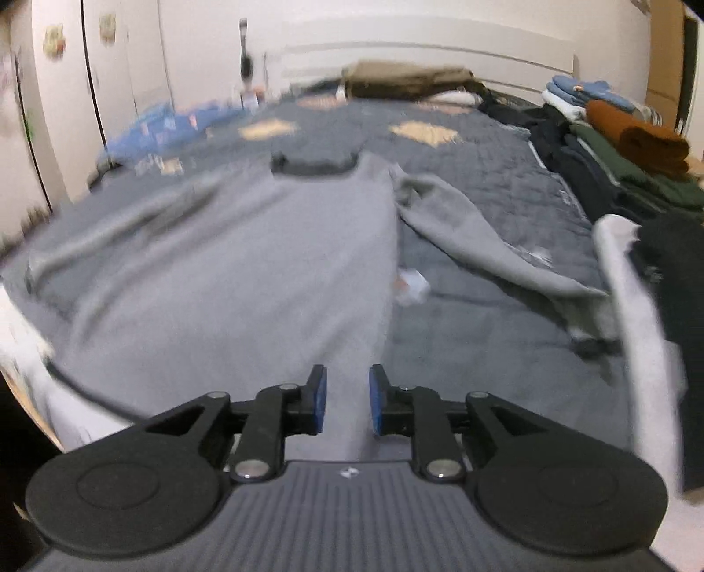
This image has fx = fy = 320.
Calculate the distance from point (251, 183) to point (236, 85). Measure in cm. Answer: Around 190.5 centimeters, point to point.
Is it the case that point (395, 86) is closer to the camera than point (521, 377)? Answer yes or no. Answer: No
Distance of point (251, 183) from the lens in cm? Answer: Around 62.0 centimeters.
Would point (210, 219) be farther from the viewpoint than point (306, 285)? Answer yes or no. Answer: Yes
distance point (395, 86) and point (461, 203)
Measure in cm. Answer: I'd say 120.3 centimeters.
How far is point (236, 85) from where the picture was taken in cm? Answer: Its depth is about 190.2 centimeters.
